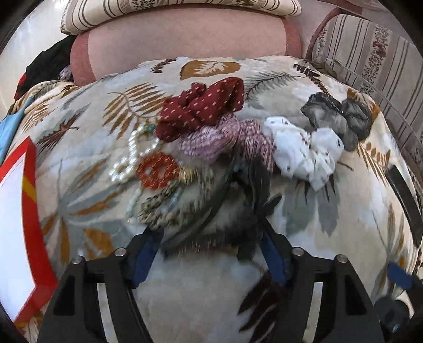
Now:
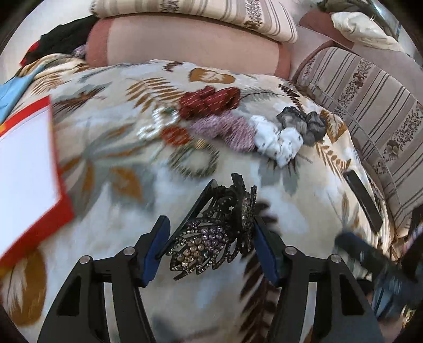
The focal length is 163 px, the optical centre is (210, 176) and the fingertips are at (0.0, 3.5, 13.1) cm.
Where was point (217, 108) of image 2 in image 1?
[211, 115]
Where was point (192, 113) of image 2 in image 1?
[176, 128]
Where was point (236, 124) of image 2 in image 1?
[244, 134]
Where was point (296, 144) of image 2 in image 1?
[335, 153]
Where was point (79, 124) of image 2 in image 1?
[54, 168]
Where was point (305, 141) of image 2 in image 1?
[347, 145]
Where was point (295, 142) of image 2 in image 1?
[334, 149]
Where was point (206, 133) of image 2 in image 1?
[204, 155]
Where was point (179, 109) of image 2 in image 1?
[156, 127]
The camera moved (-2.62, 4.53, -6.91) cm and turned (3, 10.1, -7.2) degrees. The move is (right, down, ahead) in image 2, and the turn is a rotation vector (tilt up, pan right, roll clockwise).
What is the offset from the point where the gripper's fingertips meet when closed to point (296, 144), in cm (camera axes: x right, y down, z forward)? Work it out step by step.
Match in image 1: (335, 153)
Lens distortion: too large to triangulate
Estimated depth ≈ 21.5 cm
Right of the camera ≈ 12.8 cm
Down from the camera ≈ -4.8 cm
From the fingertips = (right, down, depth) - fingertips = (12.8, -4.8, 21.5) - (0.0, 3.5, 13.1) = (12.8, -8.3, 8.4) cm
Between the fingers? no
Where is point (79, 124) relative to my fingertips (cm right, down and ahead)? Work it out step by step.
Match in image 1: (54, 168)
Lens distortion: too large to triangulate
Estimated depth ≈ 16.7 cm
Right of the camera ≈ -18.8 cm
Down from the camera ≈ -7.6 cm
From the fingertips = (right, down, depth) - fingertips = (-18.8, -7.6, 16.7) - (0.0, 3.5, 13.1) = (-18.8, -11.1, 3.6) cm
Between the fingers? no
